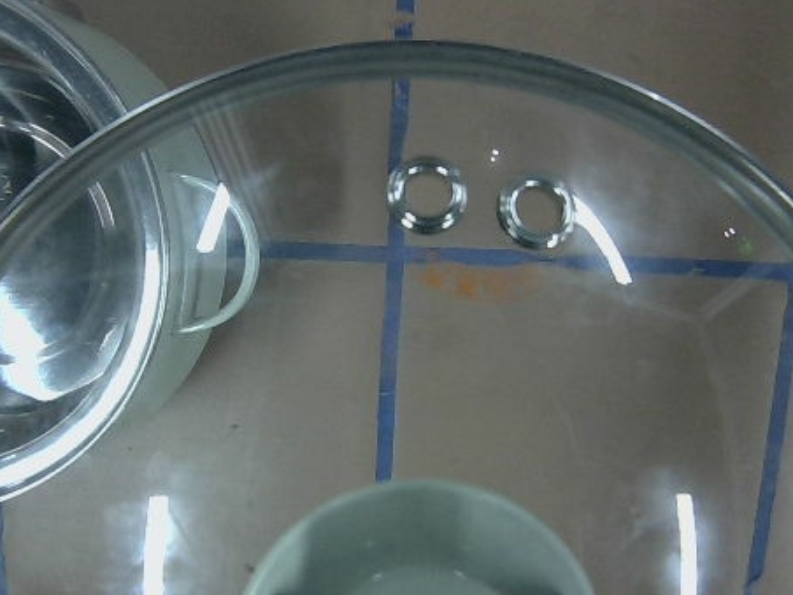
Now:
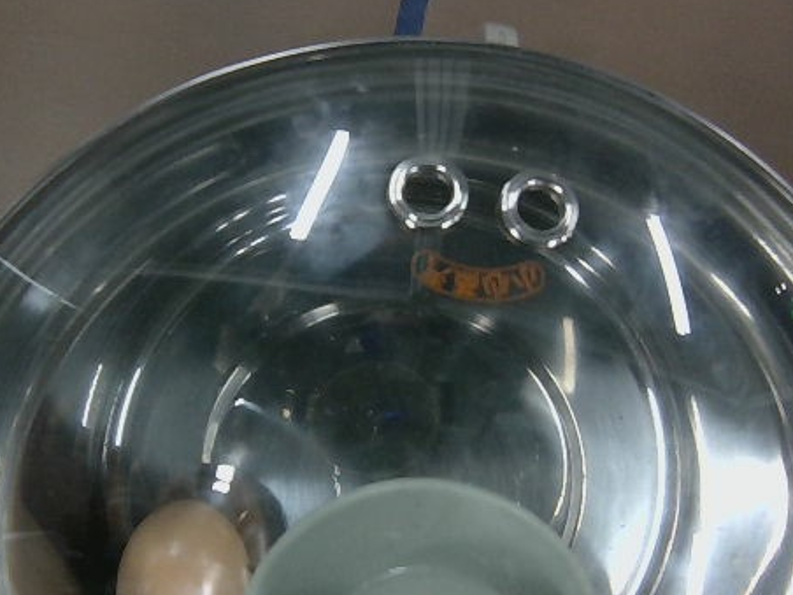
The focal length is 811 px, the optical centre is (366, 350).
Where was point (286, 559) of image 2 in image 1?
moved
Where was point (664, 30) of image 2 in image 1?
out of view
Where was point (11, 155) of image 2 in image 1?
out of view
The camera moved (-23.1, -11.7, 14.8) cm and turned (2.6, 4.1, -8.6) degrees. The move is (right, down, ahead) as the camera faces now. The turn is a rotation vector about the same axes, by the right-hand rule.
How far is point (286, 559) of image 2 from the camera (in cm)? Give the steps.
Same point in image 1: it moved, so can't triangulate
Depth by eye ≈ 15.7 cm
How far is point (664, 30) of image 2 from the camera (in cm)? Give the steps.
Same point in image 1: out of view, so can't triangulate
Depth by eye ≈ 30.2 cm
